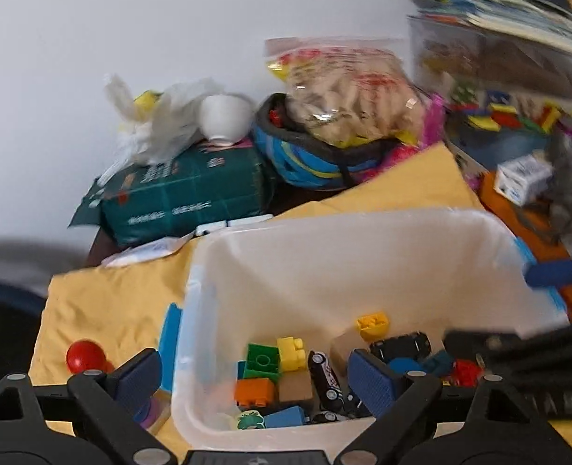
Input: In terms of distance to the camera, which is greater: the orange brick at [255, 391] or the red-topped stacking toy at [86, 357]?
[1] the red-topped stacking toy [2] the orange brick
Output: [2] the orange brick
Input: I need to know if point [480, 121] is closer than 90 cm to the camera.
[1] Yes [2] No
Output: [1] Yes
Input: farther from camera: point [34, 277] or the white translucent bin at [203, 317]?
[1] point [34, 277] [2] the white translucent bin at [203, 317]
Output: [1] point [34, 277]
